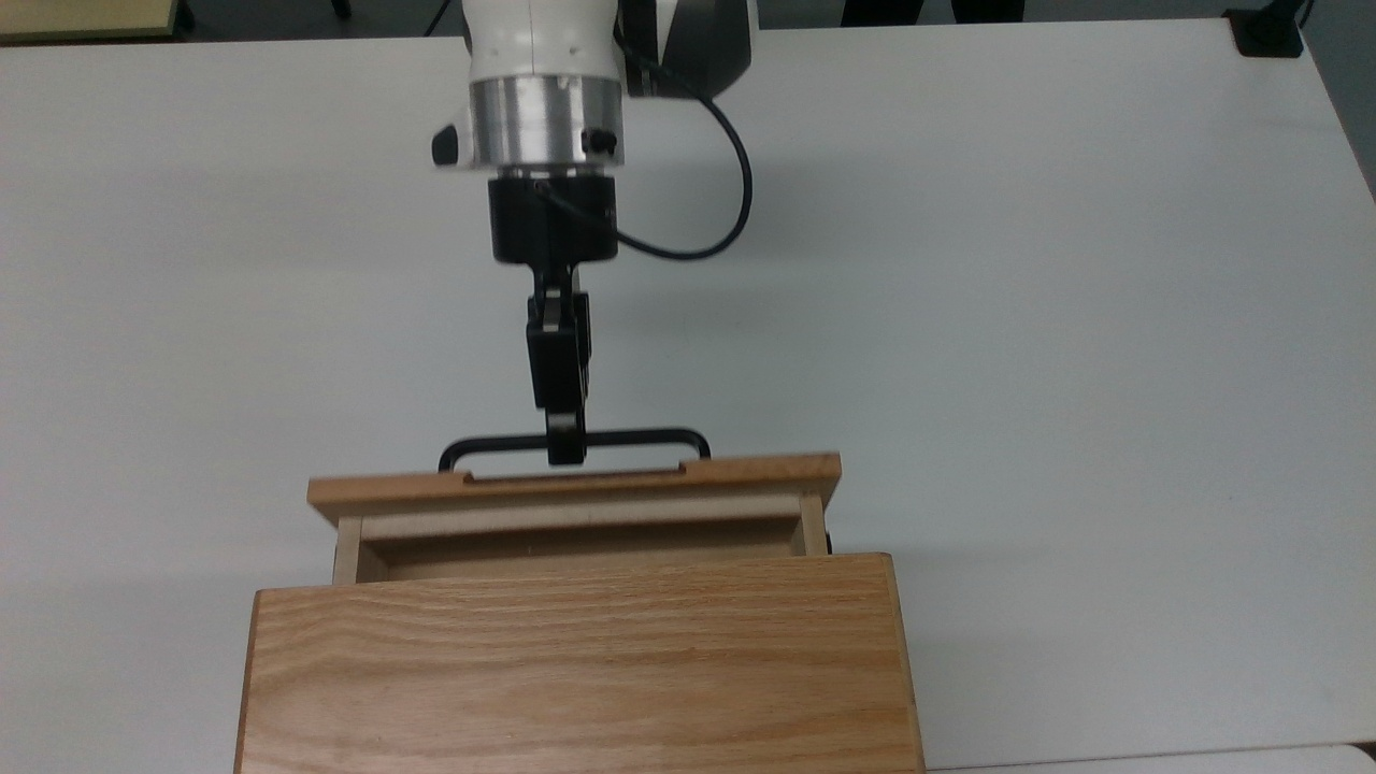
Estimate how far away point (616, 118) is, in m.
0.555
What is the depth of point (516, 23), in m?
0.525
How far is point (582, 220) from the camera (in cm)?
54.7
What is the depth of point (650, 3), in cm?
59.7
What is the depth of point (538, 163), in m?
0.543
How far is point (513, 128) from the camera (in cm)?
53.0
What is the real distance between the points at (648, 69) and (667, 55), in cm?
1.6
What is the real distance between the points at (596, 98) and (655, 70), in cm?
9.7
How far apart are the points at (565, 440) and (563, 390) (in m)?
0.037
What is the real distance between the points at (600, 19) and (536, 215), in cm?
11.6
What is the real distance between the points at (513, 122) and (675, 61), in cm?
13.7
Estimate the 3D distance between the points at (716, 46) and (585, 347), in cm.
21.1
